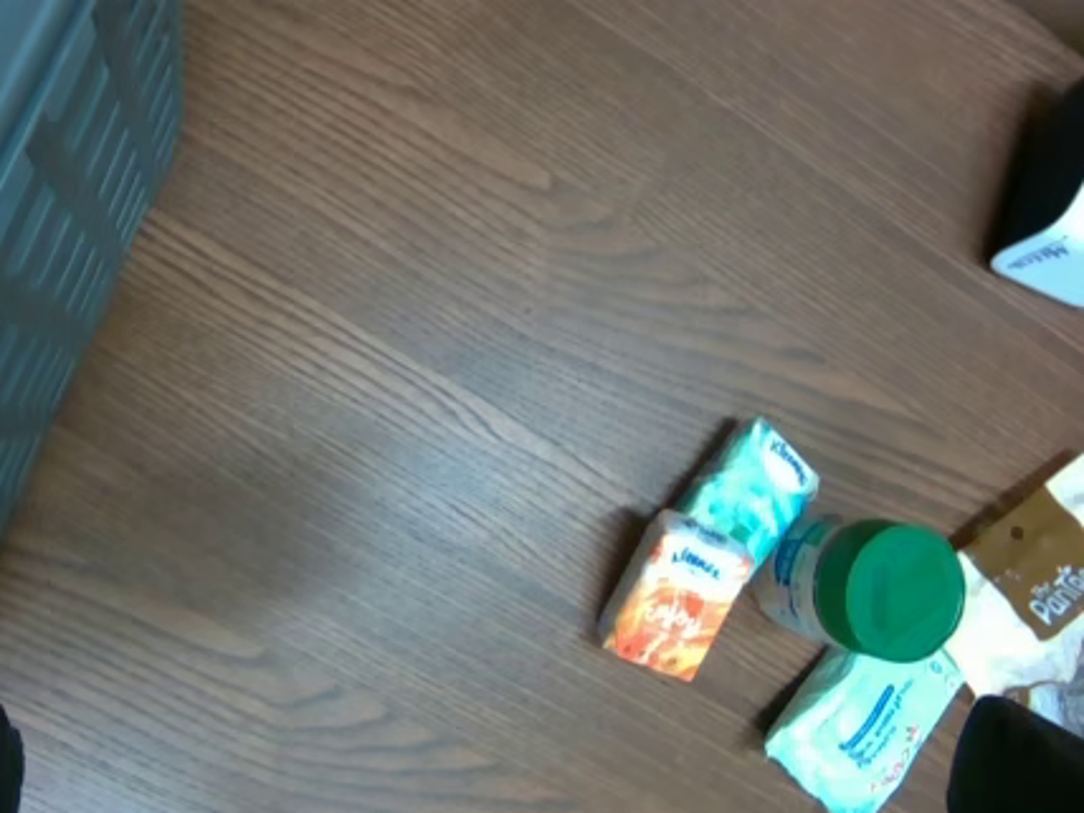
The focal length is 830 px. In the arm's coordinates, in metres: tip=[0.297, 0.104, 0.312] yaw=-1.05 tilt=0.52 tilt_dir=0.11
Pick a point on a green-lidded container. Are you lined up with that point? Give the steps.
Green-lidded container: at (864, 591)
Spot straight below the gripper: (312, 534)
Error right in the picture: about 0.246 m
Error up in the picture: about -0.022 m
Picture right, in the arm's axes = (cos(yaw), sin(yaw)) = (cos(-1.05), sin(-1.05)) = (0.498, -0.867)
Picture up, in the arm's axes = (-sin(yaw), cos(yaw)) = (0.867, 0.498)
Move = error right * picture right + error up * picture up = 0.246 * (0.498, -0.867) + (-0.022) * (0.867, 0.498) = (0.103, -0.224) m
Target = tip + move = (0.297, 0.104) + (0.103, -0.224) = (0.400, -0.120) m
Length of the move = sqrt(0.103^2 + (-0.224)^2) = 0.247 m
Lined up (within 0.02 m)? 0.247 >= 0.02, so no
